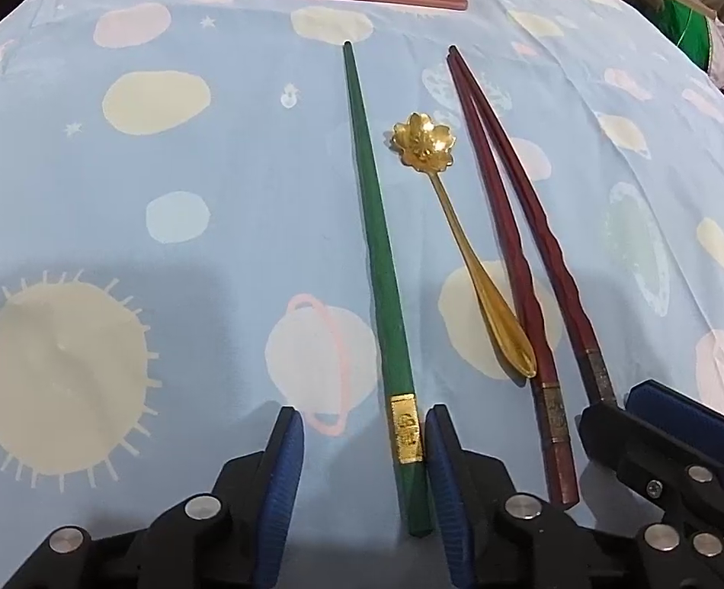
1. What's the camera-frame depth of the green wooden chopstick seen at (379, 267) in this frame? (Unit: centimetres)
roughly 16 cm
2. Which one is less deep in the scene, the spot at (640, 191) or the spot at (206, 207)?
the spot at (206, 207)
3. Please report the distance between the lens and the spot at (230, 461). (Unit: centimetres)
roughly 10 cm
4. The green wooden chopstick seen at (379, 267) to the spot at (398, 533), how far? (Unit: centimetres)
roughly 9 cm
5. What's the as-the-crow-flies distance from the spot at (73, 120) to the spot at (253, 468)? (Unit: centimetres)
roughly 18 cm
